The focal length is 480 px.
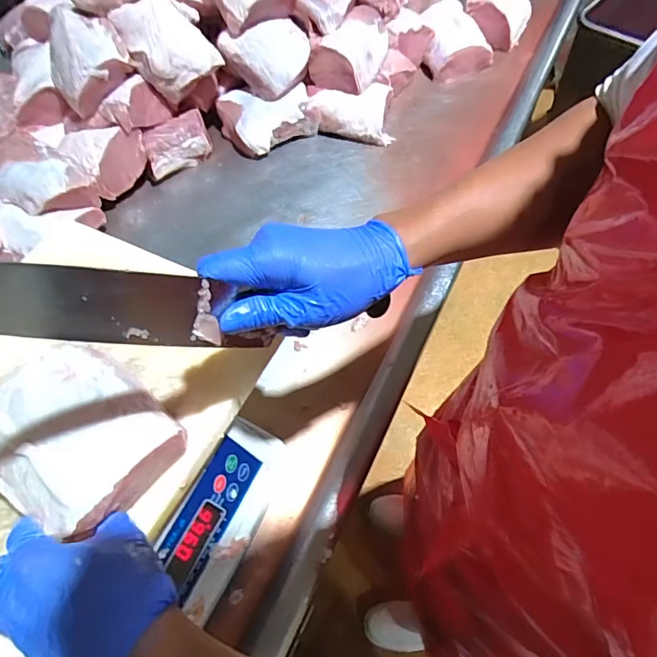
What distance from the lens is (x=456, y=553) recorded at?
12.41 inches

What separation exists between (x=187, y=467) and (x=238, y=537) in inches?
5.14

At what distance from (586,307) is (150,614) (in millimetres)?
277

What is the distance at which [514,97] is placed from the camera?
0.900m

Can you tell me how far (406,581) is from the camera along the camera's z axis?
1.240 m

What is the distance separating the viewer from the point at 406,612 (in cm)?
116.8

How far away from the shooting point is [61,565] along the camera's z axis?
283mm

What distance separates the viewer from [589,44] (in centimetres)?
132.2

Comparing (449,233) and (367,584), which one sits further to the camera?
(367,584)

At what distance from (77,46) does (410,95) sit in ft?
1.887

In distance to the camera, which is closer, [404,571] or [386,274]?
[386,274]

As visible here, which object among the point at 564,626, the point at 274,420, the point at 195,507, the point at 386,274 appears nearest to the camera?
the point at 564,626

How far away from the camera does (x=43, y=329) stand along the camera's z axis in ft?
0.805

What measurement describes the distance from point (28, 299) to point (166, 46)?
2.187ft

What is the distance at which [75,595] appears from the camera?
272 millimetres

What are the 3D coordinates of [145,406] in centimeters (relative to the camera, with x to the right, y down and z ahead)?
(-14.5, 6.2, 37.8)

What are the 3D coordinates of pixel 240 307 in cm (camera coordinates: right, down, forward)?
(-5.8, -1.4, 32.0)

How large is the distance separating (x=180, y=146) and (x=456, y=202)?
2.047 ft

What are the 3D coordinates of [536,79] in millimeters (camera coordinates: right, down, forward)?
(383, -460, 904)

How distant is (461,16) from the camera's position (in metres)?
0.980

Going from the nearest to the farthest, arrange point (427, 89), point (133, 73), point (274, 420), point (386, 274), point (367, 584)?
point (386, 274) → point (274, 420) → point (133, 73) → point (427, 89) → point (367, 584)

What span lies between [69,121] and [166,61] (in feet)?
0.659

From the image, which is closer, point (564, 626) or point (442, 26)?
point (564, 626)
